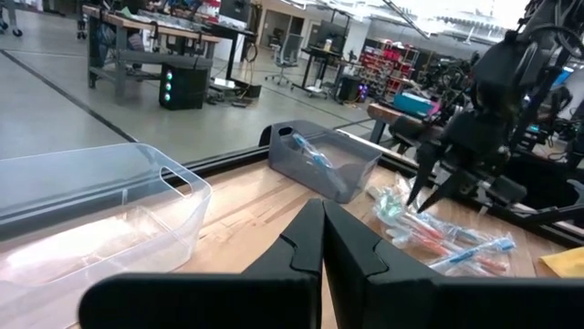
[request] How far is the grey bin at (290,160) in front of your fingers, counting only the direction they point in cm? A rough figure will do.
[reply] 43 cm
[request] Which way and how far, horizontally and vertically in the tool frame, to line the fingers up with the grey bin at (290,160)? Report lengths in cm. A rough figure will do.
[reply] Left by 2 cm, down by 12 cm
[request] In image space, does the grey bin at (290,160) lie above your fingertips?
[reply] Yes
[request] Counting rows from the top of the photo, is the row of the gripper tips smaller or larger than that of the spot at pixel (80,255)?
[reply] Smaller
